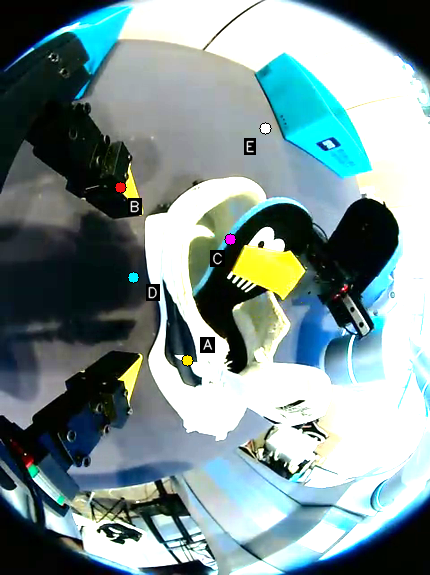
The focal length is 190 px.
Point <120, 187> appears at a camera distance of 67 mm.
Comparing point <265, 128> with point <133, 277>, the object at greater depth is point <265, 128>.
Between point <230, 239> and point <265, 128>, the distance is 366 mm.
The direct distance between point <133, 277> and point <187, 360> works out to 102 mm.
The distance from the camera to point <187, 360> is 145 mm.
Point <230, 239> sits 104 mm from the camera.
